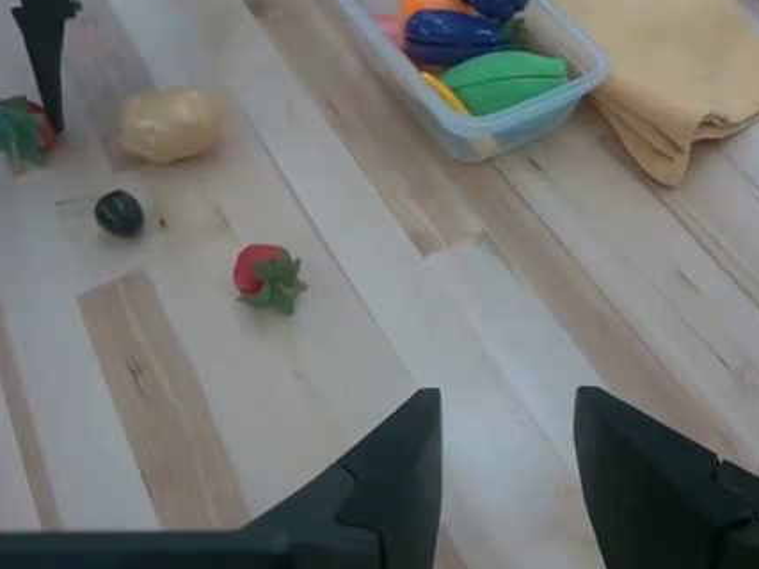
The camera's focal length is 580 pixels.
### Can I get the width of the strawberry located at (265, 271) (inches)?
Maybe 1.5 inches.

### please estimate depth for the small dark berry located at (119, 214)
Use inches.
About 12.5 inches from the camera.

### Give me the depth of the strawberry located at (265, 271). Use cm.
About 29.6 centimetres.

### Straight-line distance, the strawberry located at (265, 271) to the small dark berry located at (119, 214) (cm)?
roughly 9.7 centimetres

